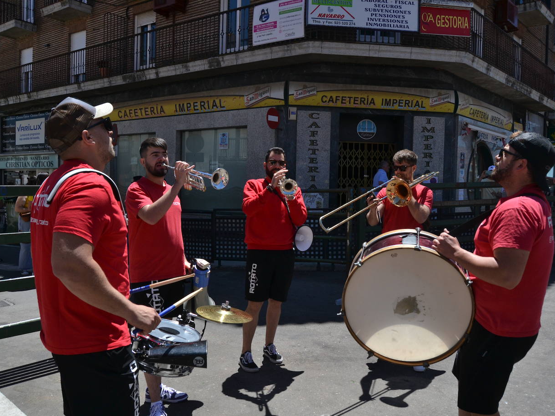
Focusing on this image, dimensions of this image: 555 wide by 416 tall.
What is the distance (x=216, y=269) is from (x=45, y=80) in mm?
14685

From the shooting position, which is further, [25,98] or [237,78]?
[25,98]

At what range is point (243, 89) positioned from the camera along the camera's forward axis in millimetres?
13740

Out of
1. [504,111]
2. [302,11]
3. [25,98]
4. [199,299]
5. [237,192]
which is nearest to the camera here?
[199,299]

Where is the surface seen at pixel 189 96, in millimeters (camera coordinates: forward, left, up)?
(15010, 2565, 3279)

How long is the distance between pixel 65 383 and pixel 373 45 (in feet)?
37.4

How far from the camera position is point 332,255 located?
9180mm

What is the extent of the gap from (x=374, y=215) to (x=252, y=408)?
6.56 feet

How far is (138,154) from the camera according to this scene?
16.7 m

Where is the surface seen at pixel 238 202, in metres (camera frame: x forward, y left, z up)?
(14.13, 1.06, 0.14)

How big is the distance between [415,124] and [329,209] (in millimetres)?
5235

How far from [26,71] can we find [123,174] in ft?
27.1

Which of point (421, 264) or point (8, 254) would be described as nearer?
point (421, 264)

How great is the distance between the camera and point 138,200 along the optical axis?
139 inches

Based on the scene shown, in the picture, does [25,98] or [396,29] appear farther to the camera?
[25,98]

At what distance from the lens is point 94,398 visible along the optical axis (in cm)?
205

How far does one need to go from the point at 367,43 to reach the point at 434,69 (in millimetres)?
2222

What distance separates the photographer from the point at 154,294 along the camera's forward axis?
3622mm

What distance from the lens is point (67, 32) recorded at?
20.2 meters

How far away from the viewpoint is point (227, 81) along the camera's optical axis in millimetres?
14033

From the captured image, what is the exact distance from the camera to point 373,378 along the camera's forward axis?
171 inches

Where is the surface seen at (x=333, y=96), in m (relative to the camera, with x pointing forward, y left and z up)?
(12.88, -1.43, 2.81)

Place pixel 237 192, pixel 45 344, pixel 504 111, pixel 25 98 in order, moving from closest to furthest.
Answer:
1. pixel 45 344
2. pixel 237 192
3. pixel 504 111
4. pixel 25 98
